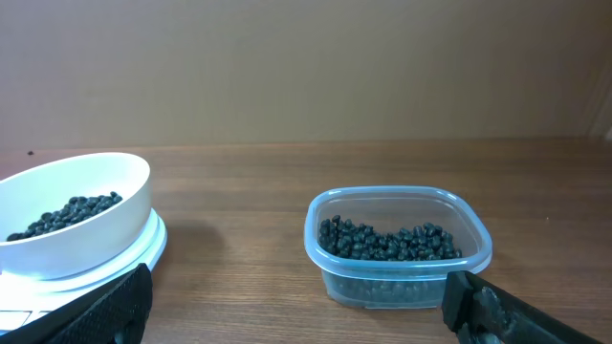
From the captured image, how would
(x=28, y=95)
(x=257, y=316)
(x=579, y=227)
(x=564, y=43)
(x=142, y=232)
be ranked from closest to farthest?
(x=257, y=316), (x=142, y=232), (x=579, y=227), (x=564, y=43), (x=28, y=95)

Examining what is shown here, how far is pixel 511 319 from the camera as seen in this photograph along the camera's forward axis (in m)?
0.069

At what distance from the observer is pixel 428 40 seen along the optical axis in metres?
0.527

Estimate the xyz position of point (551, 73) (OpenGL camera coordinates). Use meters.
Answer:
(0.440, 0.174, -0.543)

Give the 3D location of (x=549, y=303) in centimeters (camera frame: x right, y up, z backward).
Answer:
(23.1, -12.4, -28.8)

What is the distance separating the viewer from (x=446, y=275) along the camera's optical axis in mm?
238

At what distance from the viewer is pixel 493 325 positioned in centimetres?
7.5

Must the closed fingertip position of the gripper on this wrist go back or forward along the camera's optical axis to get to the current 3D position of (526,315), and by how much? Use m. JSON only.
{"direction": "back", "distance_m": 0.029}

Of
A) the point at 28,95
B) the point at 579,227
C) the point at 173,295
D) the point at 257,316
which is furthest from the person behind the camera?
the point at 28,95

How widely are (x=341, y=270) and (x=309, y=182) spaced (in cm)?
25.8

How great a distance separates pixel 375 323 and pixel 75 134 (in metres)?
0.697

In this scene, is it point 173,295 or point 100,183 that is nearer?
point 173,295

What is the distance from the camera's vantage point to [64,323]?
0.061 m

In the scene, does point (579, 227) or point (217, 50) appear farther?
point (217, 50)

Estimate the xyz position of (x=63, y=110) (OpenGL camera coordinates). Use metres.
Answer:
(-0.487, 0.125, -0.625)

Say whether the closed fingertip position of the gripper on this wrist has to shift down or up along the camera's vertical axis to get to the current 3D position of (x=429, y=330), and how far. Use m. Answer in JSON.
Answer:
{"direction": "down", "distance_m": 0.105}

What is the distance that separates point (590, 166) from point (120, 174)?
703 millimetres

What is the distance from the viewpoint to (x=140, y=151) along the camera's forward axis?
24.90 inches

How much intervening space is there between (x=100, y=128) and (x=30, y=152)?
170 millimetres

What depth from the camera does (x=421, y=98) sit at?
1.896ft

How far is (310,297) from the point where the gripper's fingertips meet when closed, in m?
0.230

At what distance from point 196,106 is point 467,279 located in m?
0.600

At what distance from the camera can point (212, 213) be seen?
434mm

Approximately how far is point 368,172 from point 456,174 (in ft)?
0.458

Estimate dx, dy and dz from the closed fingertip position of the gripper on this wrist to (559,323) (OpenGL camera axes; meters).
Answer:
(0.054, 0.003, 0.031)

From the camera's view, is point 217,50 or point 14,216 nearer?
point 14,216

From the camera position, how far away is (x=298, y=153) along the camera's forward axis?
0.590 m
